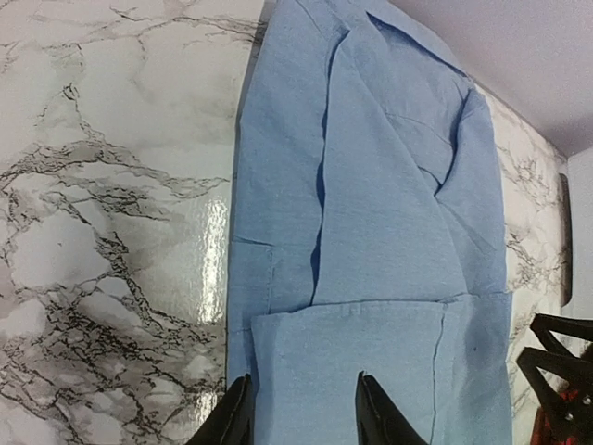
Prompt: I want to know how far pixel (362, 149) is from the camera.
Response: 20.4 cm

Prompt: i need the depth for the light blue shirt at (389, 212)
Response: 20.5 cm

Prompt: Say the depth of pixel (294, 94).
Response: 18.9 cm

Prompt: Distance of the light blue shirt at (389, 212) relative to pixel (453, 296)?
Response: 8.4 cm

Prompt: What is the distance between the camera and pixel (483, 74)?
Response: 33.3 cm

